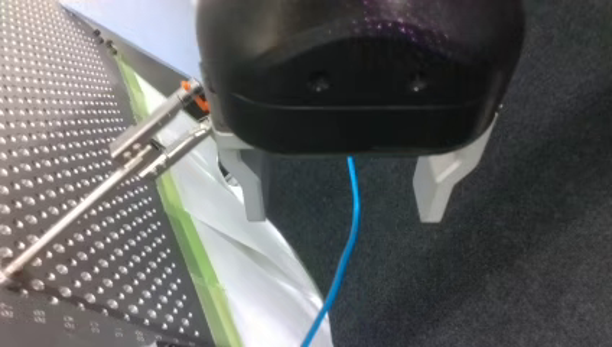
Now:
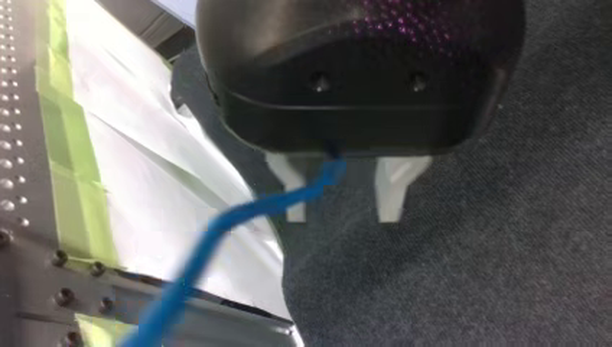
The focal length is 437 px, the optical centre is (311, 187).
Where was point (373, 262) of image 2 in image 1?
[413, 325]
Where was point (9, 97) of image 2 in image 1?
[156, 225]
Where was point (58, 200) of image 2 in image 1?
[205, 308]
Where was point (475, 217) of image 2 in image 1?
[498, 289]
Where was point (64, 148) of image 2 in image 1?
[193, 258]
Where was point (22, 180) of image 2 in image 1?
[184, 297]
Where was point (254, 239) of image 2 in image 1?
[305, 300]
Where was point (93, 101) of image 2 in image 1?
[192, 205]
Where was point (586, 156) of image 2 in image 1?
[586, 241]
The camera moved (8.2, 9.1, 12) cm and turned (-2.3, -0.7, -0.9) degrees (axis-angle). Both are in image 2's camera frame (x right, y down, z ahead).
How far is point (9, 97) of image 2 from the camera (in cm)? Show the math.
Match in image 1: (156, 225)
Lens distortion: small
Corrected for the turn = (156, 225) rotated by (2.3, 0.7, 0.9) degrees = (162, 205)
Parallax in x = 162 - 9 = 153 px
Pixels from centre = 162 - 311 = -149 px
Depth = (focal length * move right - pixels from centre * move ahead) / parallax = (437 * 8.2 - (-149) * 12) / 153 = (3583.4 - (-1788)) / 153 = 5371.4 / 153 = 35.1 cm
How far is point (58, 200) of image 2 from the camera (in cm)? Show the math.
Match in image 1: (205, 308)
Lens distortion: small
Corrected for the turn = (205, 308) rotated by (2.3, 0.7, 0.9) degrees = (210, 287)
Parallax in x = 210 - 58 = 152 px
Pixels from centre = 210 - 311 = -101 px
Depth = (focal length * move right - pixels from centre * move ahead) / parallax = (437 * 8.2 - (-101) * 12) / 152 = (3583.4 - (-1212)) / 152 = 4795.4 / 152 = 31.5 cm
